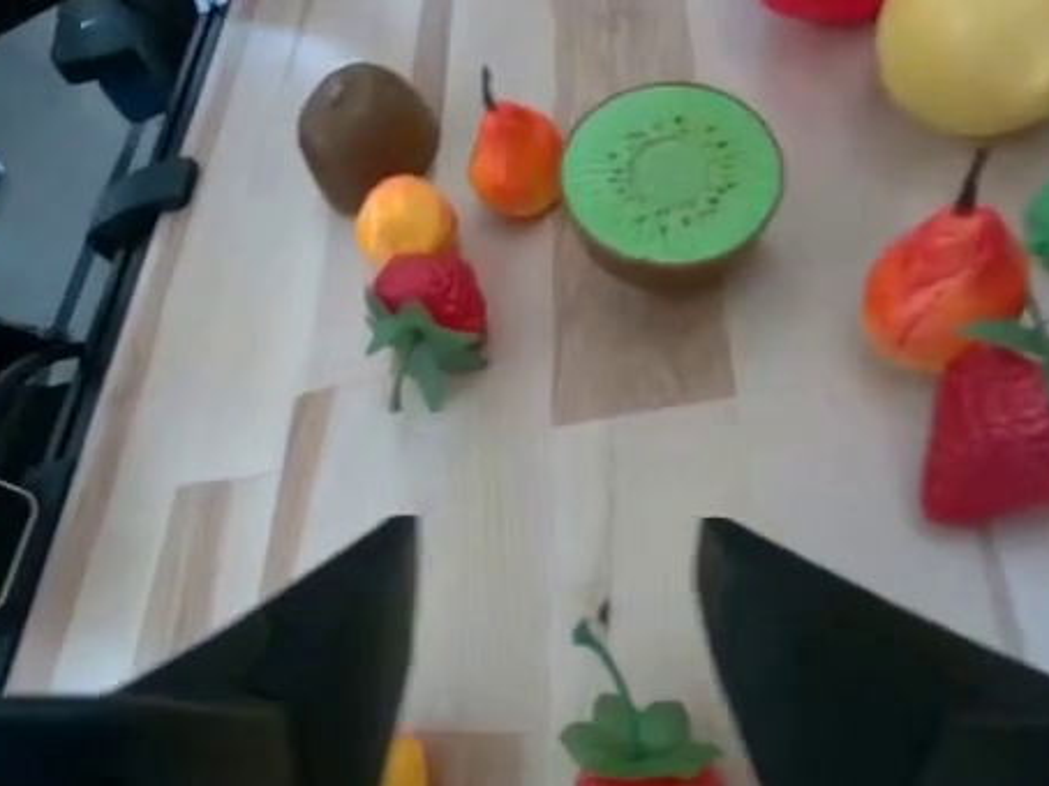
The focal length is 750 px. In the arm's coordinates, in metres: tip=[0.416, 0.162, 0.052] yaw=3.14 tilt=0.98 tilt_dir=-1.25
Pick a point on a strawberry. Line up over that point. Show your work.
Strawberry: pixel (643, 759)
Where the gripper would land: (667, 646)
Offset right in the image ≈ -0.003 m
Offset up in the image ≈ -0.023 m
Image right, in the arm's axes = (cos(yaw), sin(yaw)) = (cos(3.14), sin(3.14)) = (-1.000, 0.002)
Image up, in the arm's axes = (-sin(yaw), cos(yaw)) = (-0.002, -1.000)
Move = offset right × image right + offset up × image up = -0.003 × (-1.000, 0.002) + (-0.023) × (-0.002, -1.000) = (0.003, 0.023) m
Goal = tip + move = (0.416, 0.162) + (0.003, 0.023) = (0.419, 0.185) m
Length of the move = √(0.003² + 0.023²) = 0.023 m
Lined up to begin with (within 0.02 m)? 0.023 ≥ 0.02, so no
